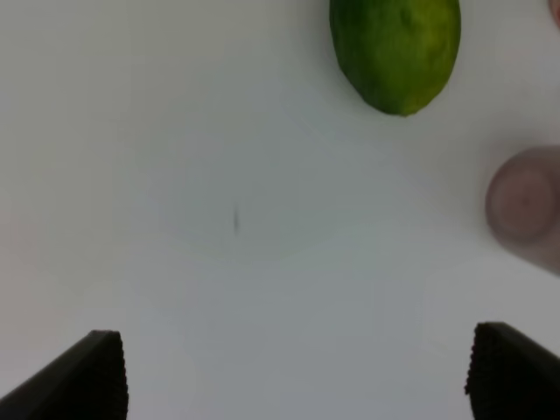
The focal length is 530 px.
Looking at the frame, which way is the translucent mauve cup at (525,206) from the green round fruit at (395,48), up or down?
Answer: down
The green round fruit at (395,48) stays where it is. Does the translucent mauve cup at (525,206) need to be moved left or right to reach it?
Answer: left
